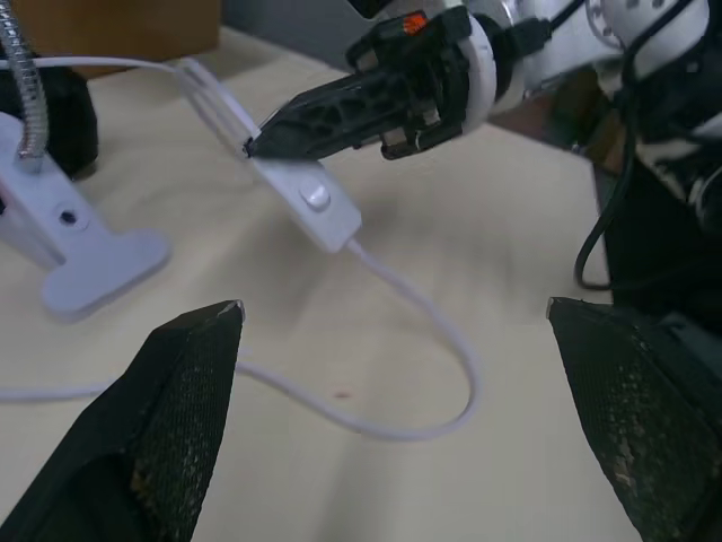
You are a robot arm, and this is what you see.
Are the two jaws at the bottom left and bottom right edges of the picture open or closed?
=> They are open, with a wide gap between them.
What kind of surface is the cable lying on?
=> A pale cream tabletop
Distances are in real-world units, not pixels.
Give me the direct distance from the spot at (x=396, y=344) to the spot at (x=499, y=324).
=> Best guess: 3.1 inches.
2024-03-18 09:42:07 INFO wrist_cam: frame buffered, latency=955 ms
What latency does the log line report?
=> The log line reports a latency of 955 ms.
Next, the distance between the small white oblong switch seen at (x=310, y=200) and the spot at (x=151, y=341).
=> I get 5.3 inches.
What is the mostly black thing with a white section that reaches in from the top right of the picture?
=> It is another robot arm with a black gripper.
